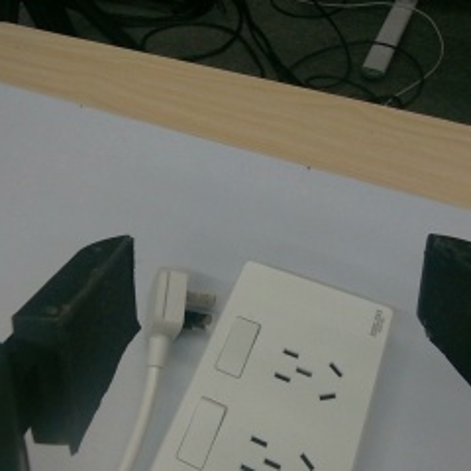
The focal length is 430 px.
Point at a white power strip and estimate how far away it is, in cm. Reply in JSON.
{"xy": [271, 415], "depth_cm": 20.1}
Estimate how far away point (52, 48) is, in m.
0.435
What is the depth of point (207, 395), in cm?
20.8
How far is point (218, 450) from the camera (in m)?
0.195
